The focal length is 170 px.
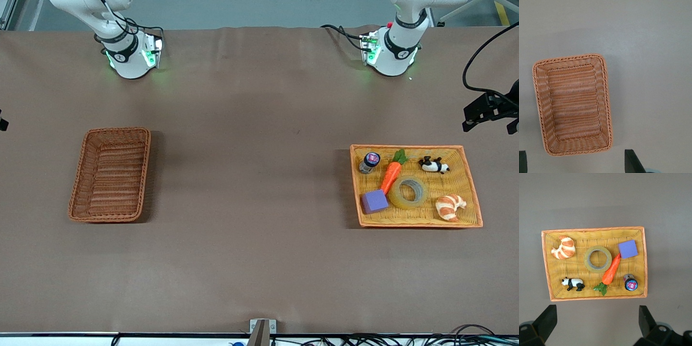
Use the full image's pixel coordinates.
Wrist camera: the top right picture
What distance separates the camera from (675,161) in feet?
2.209

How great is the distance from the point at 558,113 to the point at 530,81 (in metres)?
0.159

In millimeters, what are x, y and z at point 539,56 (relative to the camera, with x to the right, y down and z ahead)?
(-241, -108, 583)

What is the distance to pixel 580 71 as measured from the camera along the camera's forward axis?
59.8cm

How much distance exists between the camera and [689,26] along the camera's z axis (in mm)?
614

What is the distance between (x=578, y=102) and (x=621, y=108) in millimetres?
162

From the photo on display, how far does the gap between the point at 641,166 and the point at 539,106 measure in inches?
19.34

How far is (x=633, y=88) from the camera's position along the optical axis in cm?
62.5

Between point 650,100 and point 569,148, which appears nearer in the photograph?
point 569,148

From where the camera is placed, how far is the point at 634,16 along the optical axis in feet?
1.952

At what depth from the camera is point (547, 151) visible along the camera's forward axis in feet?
1.842

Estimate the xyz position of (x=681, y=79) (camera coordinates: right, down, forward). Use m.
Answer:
(0.270, -0.025, 0.635)

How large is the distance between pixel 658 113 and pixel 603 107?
0.215 meters

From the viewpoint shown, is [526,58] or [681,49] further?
[681,49]

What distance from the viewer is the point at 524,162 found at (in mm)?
135

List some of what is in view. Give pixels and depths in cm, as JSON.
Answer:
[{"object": "narrow reddish-brown wicker basket", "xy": [572, 105], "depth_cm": 61.0}]

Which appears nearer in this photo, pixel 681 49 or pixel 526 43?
pixel 526 43

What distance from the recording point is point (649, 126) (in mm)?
648
